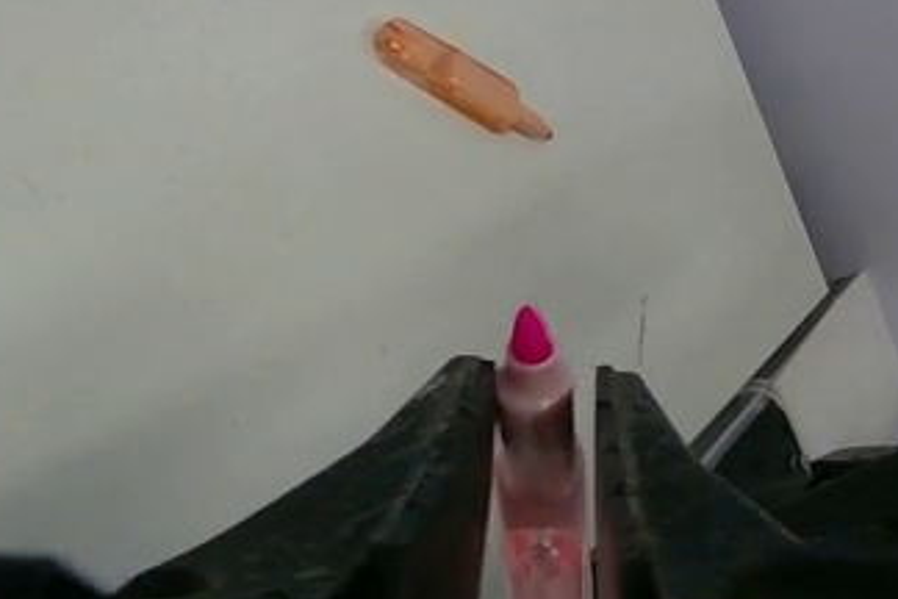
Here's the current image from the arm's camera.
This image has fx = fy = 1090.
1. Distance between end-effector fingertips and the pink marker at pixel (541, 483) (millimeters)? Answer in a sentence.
The straight-line distance between the gripper tips and the pink marker at pixel (541, 483) is 13 millimeters.
